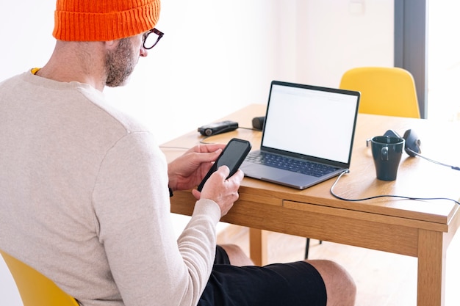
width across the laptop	0.31 m
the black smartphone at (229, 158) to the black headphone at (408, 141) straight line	0.50 m
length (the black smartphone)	0.17 m
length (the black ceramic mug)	0.11 m
